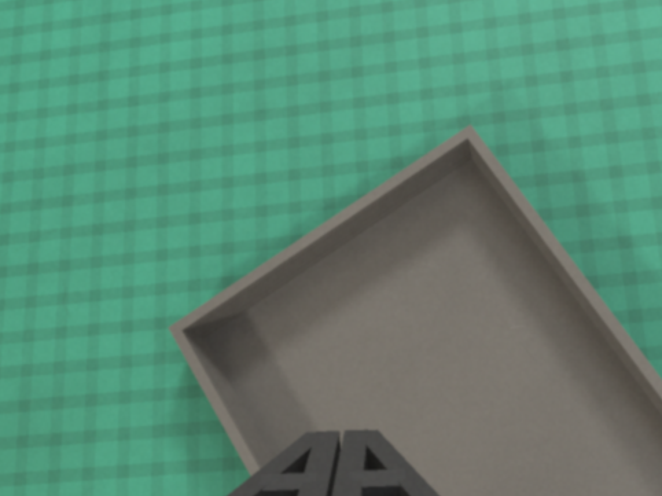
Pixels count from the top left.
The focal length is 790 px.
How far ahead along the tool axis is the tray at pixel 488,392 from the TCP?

approximately 20.9 cm

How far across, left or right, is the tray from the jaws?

right 4.7 cm

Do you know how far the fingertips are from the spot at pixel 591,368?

approximately 24.5 cm

